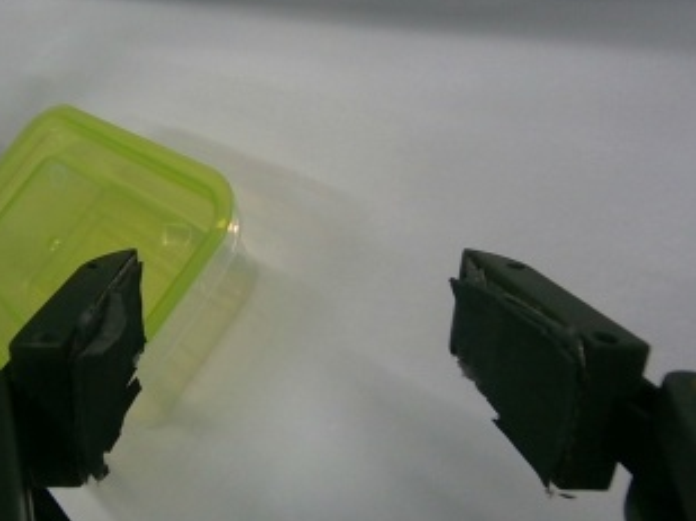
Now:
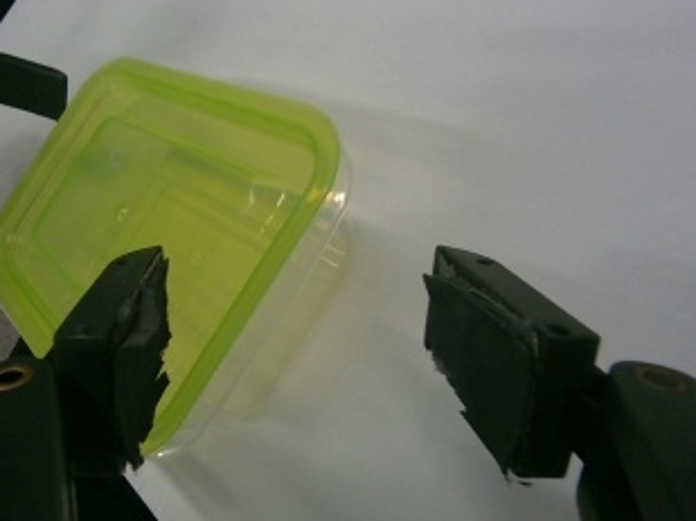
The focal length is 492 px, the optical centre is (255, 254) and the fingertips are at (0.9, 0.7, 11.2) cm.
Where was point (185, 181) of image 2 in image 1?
[112, 218]
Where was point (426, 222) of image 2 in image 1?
[303, 261]
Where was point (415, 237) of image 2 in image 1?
[297, 274]
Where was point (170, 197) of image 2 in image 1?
[99, 230]
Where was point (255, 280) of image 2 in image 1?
[161, 306]
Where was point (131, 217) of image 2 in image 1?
[64, 247]
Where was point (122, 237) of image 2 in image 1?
[56, 263]
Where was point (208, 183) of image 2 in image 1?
[132, 220]
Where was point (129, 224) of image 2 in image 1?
[62, 252]
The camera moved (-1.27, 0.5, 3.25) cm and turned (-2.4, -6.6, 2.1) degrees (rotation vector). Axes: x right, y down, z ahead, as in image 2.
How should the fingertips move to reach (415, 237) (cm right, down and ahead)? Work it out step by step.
Match in image 1: (297, 274)
Lens distortion: small
Corrected for the turn = (297, 274) rotated by (2.4, 6.6, -2.1) degrees = (355, 251)
Shift in x = 355 − 415 = -60 px
Pixels from centre = 355 − 255 = 100 px
Depth = (focal length × move right − pixels from centre × move ahead) / shift = (492 × (-1.27) − 100 × 3.25) / (-60) = (-624.84 − 325) / (-60) = -949.84 / (-60) = 15.8 cm
Right of the camera = (x − centre x) × depth / focal length = (415 − 255) × 15.8 / 492 = 5.1 cm
Down from the camera = (y − centre y) × depth / focal length = (237 − 254) × 15.8 / 492 = -0.5 cm
Offset = (right, down, depth) − fingertips = (5.1, -0.5, 15.8) − (0.9, 0.7, 11.2) = (4.2, -1.2, 4.6) cm
Would closing now pinch that exact spot? no
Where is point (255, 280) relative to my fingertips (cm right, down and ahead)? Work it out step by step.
Match in image 1: (161, 306)
Lens distortion: small
Corrected for the turn = (161, 306) rotated by (2.4, 6.6, -2.1) degrees = (221, 287)
Shift in x = 221 − 255 = -34 px
Pixels from centre = 221 − 255 = -34 px
Depth = (focal length × move right − pixels from centre × move ahead) / shift = (492 × (-1.27) − (-34) × 3.25) / (-34) = (-624.84 − (-110.5)) / (-34) = -514.34 / (-34) = 15.1 cm
Right of the camera = (x − centre x) × depth / focal length = (255 − 255) × 15.1 / 492 = 0.0 cm
Down from the camera = (y − centre y) × depth / focal length = (280 − 254) × 15.1 / 492 = 0.8 cm
Offset = (right, down, depth) − fingertips = (0.0, 0.8, 15.1) − (0.9, 0.7, 11.2) = (-0.9, 0.1, 3.9) cm
Would closing now pinch that exact spot? no
